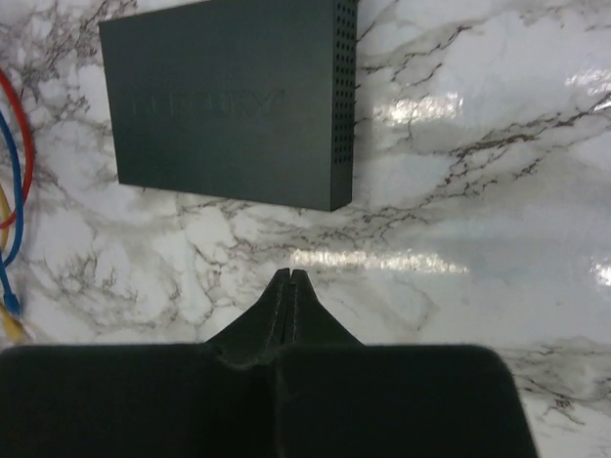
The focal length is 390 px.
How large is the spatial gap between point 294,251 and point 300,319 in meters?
0.133

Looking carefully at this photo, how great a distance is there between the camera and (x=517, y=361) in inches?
6.99

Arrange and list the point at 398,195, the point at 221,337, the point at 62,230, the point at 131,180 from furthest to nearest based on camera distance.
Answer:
1. the point at 62,230
2. the point at 131,180
3. the point at 398,195
4. the point at 221,337

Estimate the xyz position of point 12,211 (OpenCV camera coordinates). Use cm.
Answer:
(-30.6, -1.8, 39.7)

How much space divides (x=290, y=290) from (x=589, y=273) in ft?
0.414

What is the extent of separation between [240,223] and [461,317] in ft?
0.457

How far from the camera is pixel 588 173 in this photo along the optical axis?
147mm

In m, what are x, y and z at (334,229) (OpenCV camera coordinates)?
(0.016, 0.000, 0.210)

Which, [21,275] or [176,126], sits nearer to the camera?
[176,126]

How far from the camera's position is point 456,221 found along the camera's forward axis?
177 millimetres

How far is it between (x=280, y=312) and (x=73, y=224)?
318 millimetres

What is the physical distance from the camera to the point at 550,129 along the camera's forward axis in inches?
5.89

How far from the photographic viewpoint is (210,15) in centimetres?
18.6

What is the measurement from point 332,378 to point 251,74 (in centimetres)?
17.6

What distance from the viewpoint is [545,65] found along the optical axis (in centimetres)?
14.6

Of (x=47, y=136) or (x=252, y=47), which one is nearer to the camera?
(x=252, y=47)

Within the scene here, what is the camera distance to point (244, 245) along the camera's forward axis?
246 millimetres

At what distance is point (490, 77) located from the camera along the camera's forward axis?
0.512 feet

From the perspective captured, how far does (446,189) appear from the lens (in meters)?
0.176

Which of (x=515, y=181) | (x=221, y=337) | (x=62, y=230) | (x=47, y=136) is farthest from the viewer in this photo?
(x=62, y=230)

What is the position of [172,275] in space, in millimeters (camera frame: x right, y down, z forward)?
(-101, 36, 290)

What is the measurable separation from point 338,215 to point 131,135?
138 millimetres

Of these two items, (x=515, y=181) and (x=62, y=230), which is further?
(x=62, y=230)
